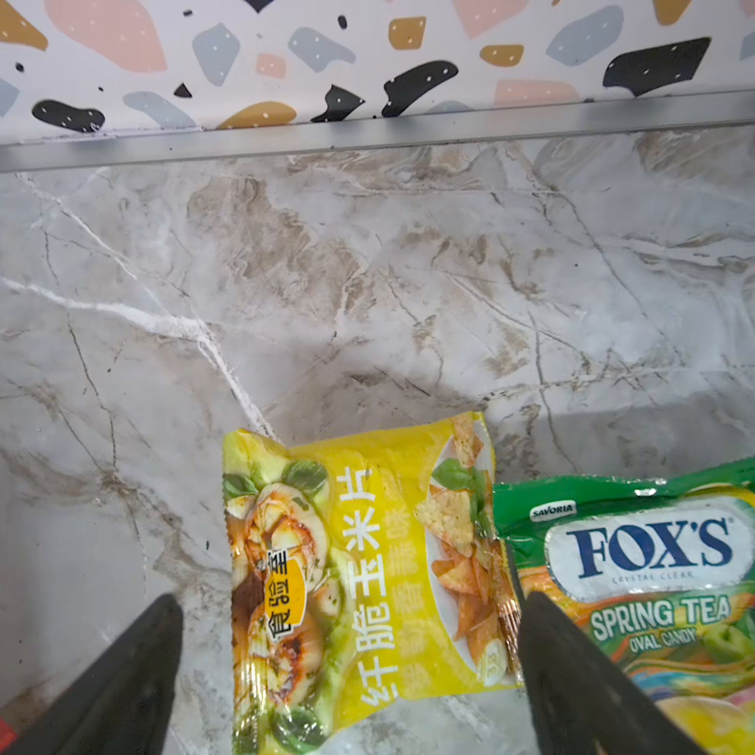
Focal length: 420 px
**Question:** In terms of the image's left and right, which way does the yellow packet @ (375, 611) go to reach the green packet @ (648, 557)?
**Answer:** Right.

**Question:** Does a forward translation of 110 millimetres carry the gripper's fingertips past the point level with the green packet @ (648, 557)?
**Answer:** Yes.

